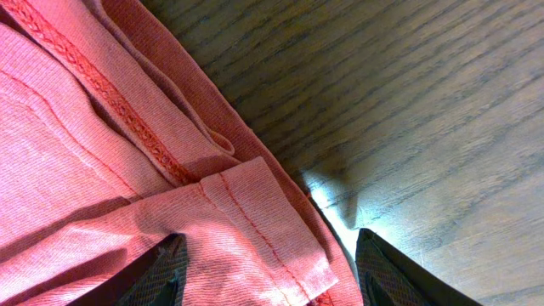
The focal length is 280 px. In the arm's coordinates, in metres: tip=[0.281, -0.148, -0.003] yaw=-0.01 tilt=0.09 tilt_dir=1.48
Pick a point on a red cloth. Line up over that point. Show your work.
Red cloth: at (137, 162)
Spot straight below the gripper: (268, 253)
Error right in the image ≈ -0.042 m
Error up in the image ≈ 0.032 m
Image right, in the arm's axes = (cos(yaw), sin(yaw)) = (cos(-0.01), sin(-0.01)) = (1.000, -0.010)
Image up, in the arm's axes = (-sin(yaw), cos(yaw)) = (0.010, 1.000)
Move = error right * image right + error up * image up = -0.042 * (1.000, -0.010) + 0.032 * (0.010, 1.000) = (-0.042, 0.032) m
Target = tip + move = (0.281, -0.148) + (-0.042, 0.032) = (0.239, -0.116) m
Distance to move = sqrt((-0.042)^2 + 0.032^2) = 0.053 m
Lined up already (within 0.02 m)? 0.053 >= 0.02, so no
